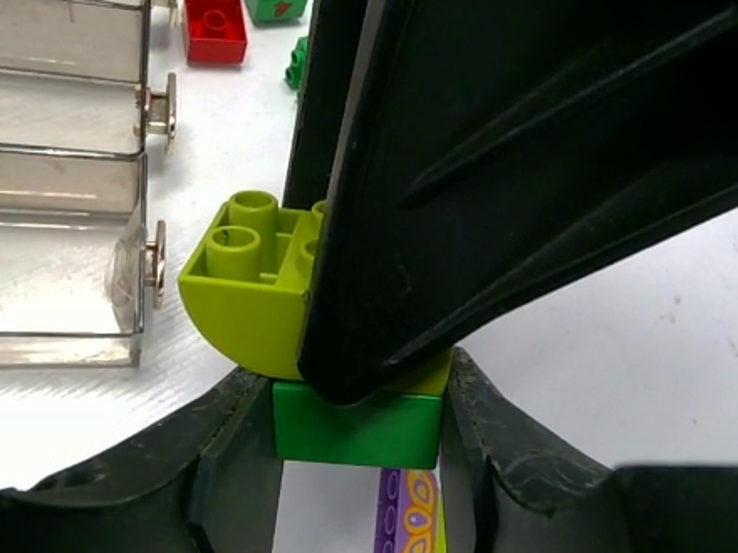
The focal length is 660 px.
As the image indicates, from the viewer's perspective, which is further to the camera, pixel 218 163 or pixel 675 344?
pixel 675 344

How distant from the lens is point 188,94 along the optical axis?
37.4cm

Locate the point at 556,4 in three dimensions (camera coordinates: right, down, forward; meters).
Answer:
(0.024, -0.036, 0.085)

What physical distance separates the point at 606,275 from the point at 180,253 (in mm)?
266

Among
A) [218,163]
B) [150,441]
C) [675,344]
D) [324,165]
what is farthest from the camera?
[675,344]

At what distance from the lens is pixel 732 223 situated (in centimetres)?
48.2

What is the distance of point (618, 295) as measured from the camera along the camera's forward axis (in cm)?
42.3

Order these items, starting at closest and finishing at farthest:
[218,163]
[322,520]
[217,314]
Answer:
[217,314]
[322,520]
[218,163]

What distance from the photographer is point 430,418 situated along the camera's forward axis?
12.4 cm

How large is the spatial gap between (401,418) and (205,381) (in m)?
0.217

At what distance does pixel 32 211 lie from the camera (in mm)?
323

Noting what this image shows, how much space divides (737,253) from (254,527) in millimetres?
470

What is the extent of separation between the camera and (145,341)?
32.1 cm

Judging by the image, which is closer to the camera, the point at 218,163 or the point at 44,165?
the point at 44,165

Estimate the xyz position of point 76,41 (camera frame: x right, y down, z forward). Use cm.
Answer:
(-14.6, -11.8, 33.2)

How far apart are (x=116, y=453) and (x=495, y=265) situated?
0.060m

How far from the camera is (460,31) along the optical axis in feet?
0.278

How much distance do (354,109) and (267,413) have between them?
5.7cm

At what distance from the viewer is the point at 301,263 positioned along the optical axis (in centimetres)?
11.6

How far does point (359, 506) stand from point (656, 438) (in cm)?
19.4

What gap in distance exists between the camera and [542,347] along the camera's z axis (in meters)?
0.391

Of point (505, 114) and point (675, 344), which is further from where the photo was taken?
point (675, 344)

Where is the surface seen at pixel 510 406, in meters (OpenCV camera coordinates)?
(0.023, 0.021, 0.104)
